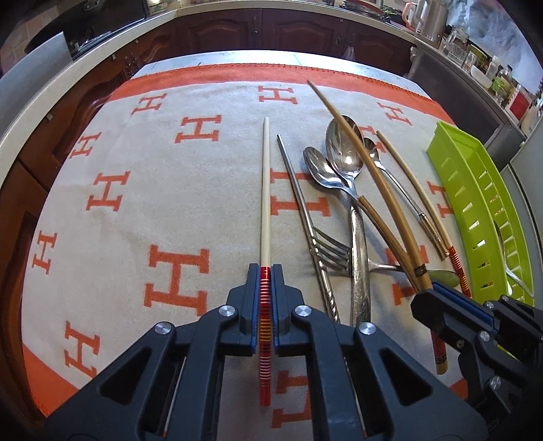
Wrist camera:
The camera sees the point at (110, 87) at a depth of 320 mm.
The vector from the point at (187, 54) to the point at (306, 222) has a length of 953 mm.
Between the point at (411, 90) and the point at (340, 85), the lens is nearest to the point at (340, 85).
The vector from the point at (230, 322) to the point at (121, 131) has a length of 252 mm.
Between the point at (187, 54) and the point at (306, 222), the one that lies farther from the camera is the point at (187, 54).
